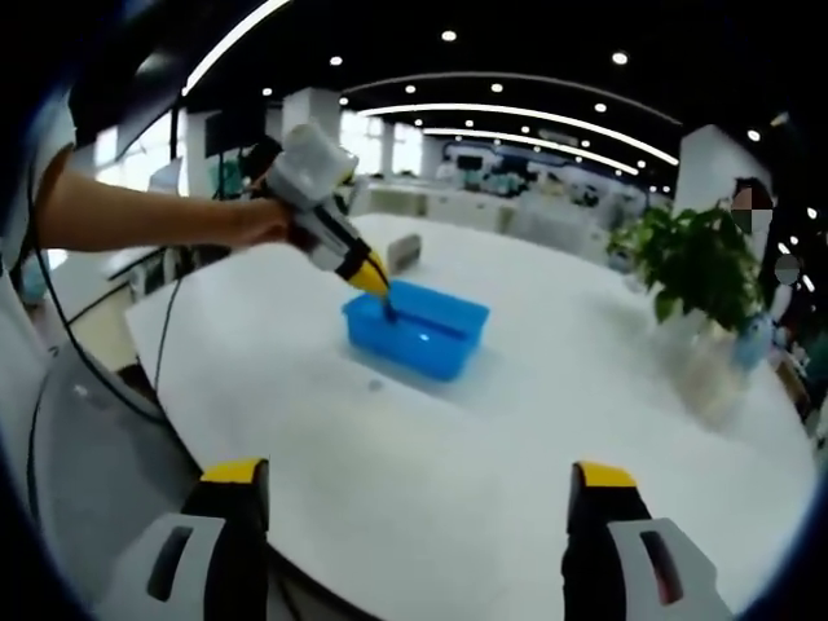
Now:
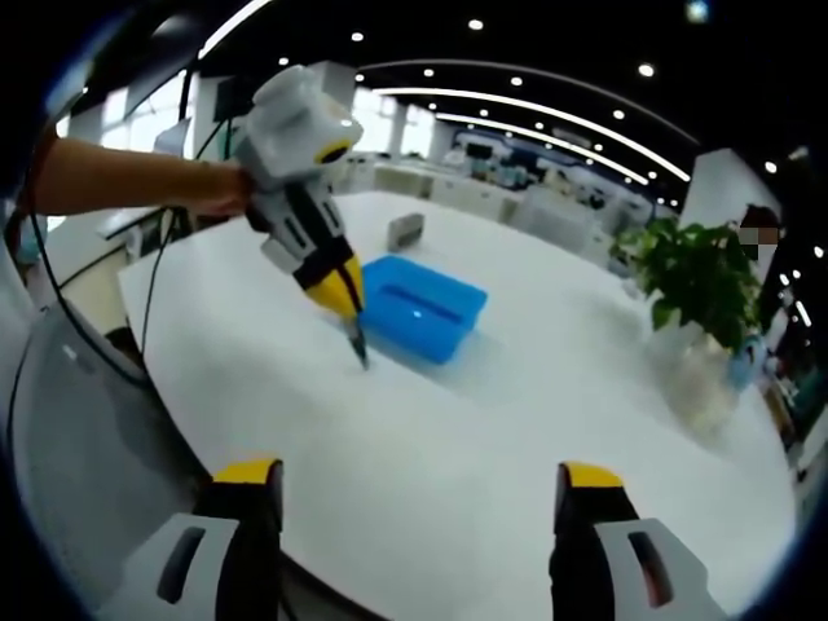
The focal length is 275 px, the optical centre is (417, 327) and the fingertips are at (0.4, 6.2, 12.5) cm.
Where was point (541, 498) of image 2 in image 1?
[554, 498]
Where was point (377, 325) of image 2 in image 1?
[382, 349]
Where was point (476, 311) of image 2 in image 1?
[480, 326]
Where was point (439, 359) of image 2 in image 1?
[446, 376]
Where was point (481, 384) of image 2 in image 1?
[488, 397]
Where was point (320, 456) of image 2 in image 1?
[331, 475]
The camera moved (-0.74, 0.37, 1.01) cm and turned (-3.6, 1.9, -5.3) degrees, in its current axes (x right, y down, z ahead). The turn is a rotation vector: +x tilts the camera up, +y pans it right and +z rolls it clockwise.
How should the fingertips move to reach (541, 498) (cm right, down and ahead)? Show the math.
In image 1: (554, 498)
Lens distortion: too large to triangulate
Depth ≈ 19.2 cm
Right of the camera ≈ 11.0 cm
Down from the camera ≈ 15.3 cm
Offset = (right, down, depth) − fingertips = (11.0, 15.3, 19.2) − (0.4, 6.2, 12.5) = (10.6, 9.1, 6.7) cm
Is that point where the fingertips would close? no
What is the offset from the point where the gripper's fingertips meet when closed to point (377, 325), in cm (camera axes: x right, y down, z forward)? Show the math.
In image 1: (382, 349)
Lens distortion: small
With the camera's turn undone = (382, 349) rotated by (3.6, -1.9, 5.3) degrees = (372, 328)
Parallax in x = 372 − 377 = -5 px, too small to triangulate
Depth ≈ 34.0 cm
Right of the camera ≈ -5.1 cm
Down from the camera ≈ -0.3 cm
Offset = (right, down, depth) − fingertips = (-5.1, -0.3, 34.0) − (0.4, 6.2, 12.5) = (-5.5, -6.5, 21.5) cm
Is that point where the fingertips would close? no
